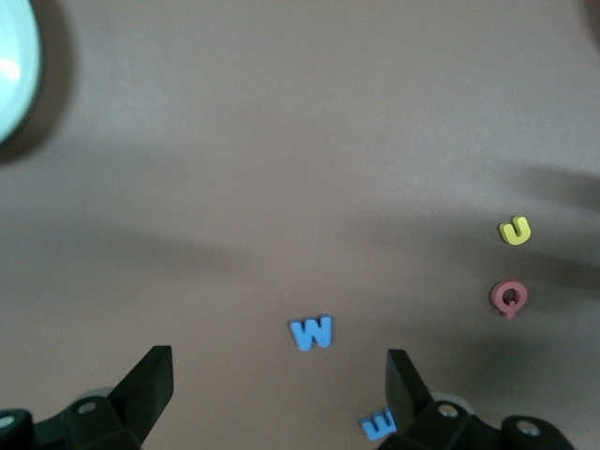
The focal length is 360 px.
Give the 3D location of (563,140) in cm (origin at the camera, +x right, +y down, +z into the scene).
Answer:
(24.4, -8.3, 33.7)

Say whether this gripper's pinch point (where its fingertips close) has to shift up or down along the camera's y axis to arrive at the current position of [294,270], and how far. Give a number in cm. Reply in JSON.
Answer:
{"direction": "up", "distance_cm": 2.3}

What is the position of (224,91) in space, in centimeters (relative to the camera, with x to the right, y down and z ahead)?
(-6.9, -12.0, 31.7)

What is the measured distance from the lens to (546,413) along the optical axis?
0.389m

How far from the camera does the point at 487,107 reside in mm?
329

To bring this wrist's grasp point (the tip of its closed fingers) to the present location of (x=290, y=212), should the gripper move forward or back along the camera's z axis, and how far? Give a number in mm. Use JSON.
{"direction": "forward", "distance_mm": 174}

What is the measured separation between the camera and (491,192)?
343mm

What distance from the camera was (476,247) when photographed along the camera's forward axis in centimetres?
35.2

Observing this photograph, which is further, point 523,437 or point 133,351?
point 133,351

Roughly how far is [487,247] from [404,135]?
13.7 centimetres

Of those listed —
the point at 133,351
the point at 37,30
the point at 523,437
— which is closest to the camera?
the point at 523,437

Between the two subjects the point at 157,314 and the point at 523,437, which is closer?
the point at 523,437

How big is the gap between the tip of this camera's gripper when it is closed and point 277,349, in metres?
0.207

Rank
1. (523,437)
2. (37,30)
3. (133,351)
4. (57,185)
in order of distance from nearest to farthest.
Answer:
(523,437), (37,30), (57,185), (133,351)

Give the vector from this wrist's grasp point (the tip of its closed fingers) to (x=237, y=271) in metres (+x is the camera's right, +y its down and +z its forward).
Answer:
(-0.052, -0.022, 0.182)

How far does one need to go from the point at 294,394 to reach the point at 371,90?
1.003 feet

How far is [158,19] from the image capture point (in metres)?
0.305

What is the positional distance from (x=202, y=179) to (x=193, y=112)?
0.195 ft

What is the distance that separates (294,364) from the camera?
14.43 inches

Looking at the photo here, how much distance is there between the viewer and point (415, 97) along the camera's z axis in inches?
12.78

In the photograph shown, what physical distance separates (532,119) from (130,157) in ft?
1.205

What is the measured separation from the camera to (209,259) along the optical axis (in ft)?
1.126

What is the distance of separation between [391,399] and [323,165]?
0.227m

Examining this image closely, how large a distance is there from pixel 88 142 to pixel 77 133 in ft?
0.040

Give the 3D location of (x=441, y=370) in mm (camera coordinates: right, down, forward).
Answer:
(143, 147, 375)

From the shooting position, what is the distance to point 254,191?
333mm

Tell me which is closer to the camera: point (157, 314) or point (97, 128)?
point (97, 128)
